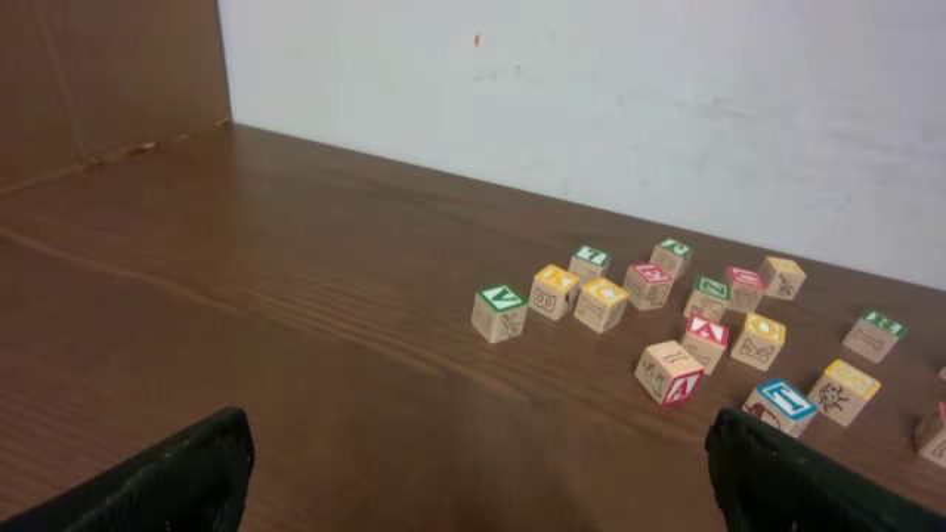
> To hide the wooden cube at [668, 371], which half of the photo should you cover, the right or left?
Right.
> To push the block at [760, 342] off the nearer of the photo's left and right edges, which side of it do I poke, right or left?
Left.
> In the picture, is moving to the wooden cube at [668, 371] from the centre a move away from or towards the right edge?
Towards.
> If a marble started at the block at [760, 342] and rolled straight toward the right edge of the photo, would it cross the photo's centre line?
No.
